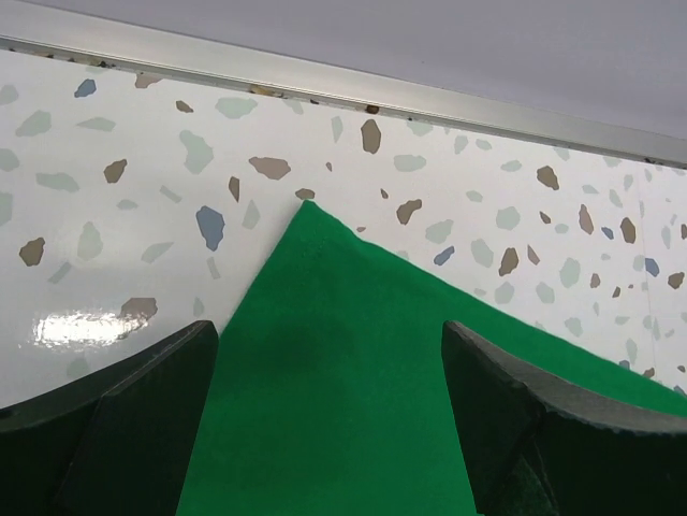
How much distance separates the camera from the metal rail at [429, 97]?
approx. 25.8 cm
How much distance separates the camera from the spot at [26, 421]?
approx. 6.7 cm
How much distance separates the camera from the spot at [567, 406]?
approx. 7.6 cm
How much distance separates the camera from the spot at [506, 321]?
approx. 25.0 cm
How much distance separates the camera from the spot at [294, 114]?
approx. 22.2 cm
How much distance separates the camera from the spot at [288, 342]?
approx. 20.6 cm
